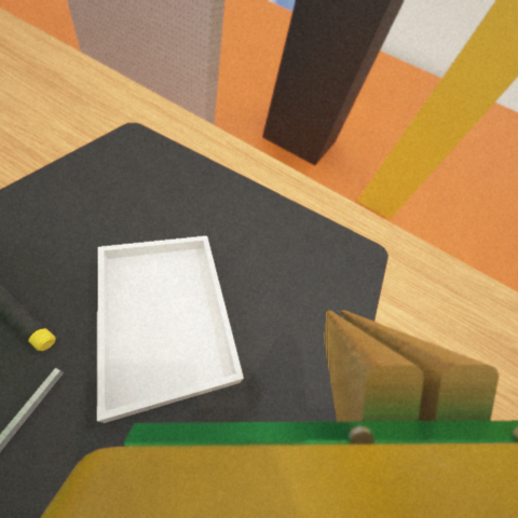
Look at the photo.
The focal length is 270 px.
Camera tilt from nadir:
37°
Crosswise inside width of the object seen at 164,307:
0.067 metres
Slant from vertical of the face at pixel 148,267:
90°
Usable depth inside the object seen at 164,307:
0.010 metres
